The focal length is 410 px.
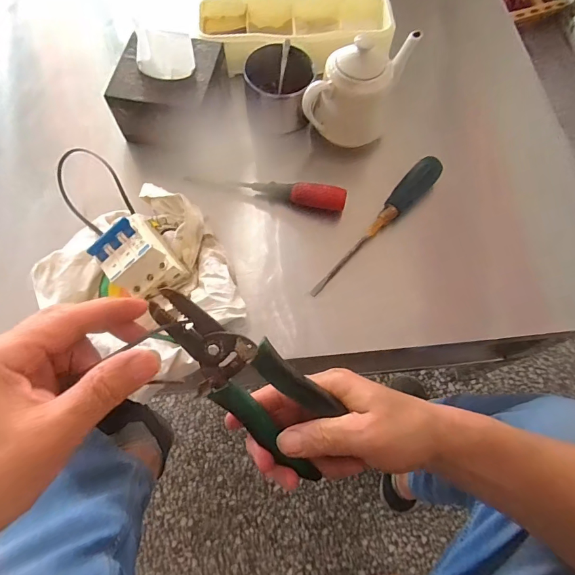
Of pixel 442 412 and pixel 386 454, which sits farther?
pixel 442 412

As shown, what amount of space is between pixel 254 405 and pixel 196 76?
0.403 metres

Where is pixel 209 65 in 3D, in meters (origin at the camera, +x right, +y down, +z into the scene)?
(-0.095, -0.270, 0.498)

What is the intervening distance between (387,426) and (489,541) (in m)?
0.225

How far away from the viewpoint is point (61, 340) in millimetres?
217

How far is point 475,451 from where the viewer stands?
0.950 feet

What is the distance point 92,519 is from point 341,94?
51.7 centimetres

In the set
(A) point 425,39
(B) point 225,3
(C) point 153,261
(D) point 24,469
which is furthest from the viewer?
(A) point 425,39

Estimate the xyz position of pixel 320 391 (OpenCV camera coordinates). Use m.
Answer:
(0.023, 0.071, 0.277)

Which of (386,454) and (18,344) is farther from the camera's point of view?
(386,454)

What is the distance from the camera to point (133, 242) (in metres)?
0.404

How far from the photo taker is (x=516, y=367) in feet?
2.938

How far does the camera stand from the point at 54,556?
0.310 meters

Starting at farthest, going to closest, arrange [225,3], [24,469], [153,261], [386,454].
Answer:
[225,3] > [153,261] > [386,454] > [24,469]

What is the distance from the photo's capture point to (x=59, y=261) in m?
0.434

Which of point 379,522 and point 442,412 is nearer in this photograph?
point 442,412

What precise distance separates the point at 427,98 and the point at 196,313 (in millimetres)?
1396

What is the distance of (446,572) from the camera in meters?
0.398

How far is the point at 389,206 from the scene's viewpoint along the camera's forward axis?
1.613ft

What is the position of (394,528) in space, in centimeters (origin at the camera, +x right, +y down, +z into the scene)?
(20.5, 46.1, 77.8)

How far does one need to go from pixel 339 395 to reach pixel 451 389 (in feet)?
2.252

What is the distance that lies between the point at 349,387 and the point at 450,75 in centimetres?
124.5

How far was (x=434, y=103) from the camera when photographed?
135.1 centimetres
